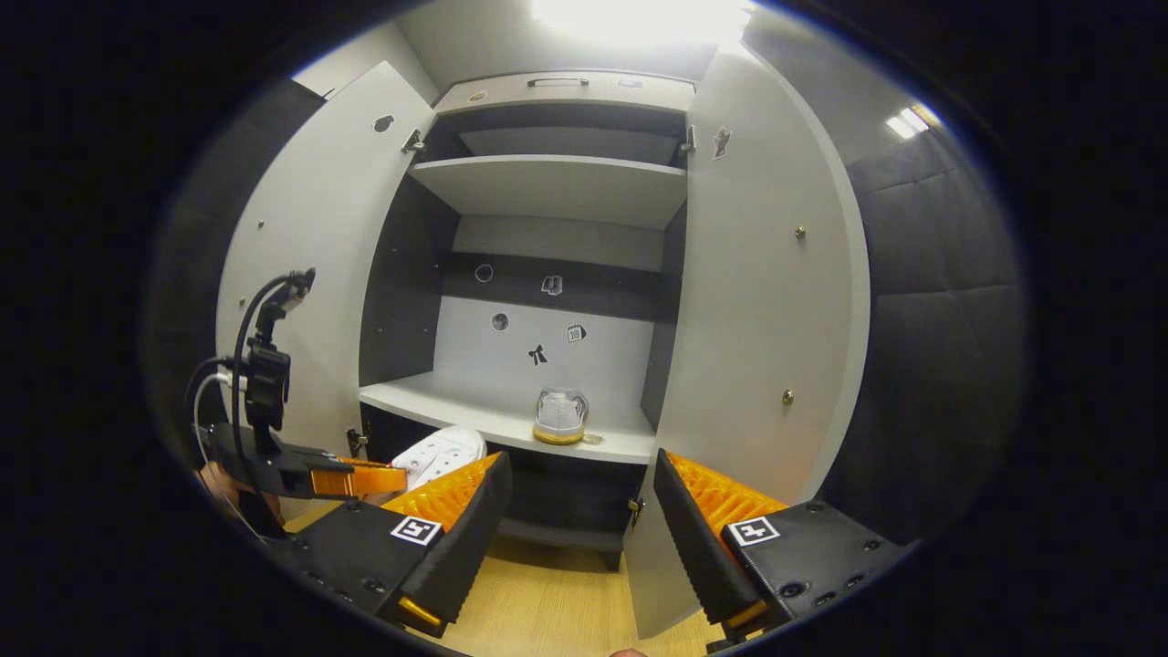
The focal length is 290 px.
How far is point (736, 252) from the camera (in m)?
0.198
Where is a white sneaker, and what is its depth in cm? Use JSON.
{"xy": [561, 407], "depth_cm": 33.9}
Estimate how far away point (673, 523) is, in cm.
9.4
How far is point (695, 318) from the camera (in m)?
0.283
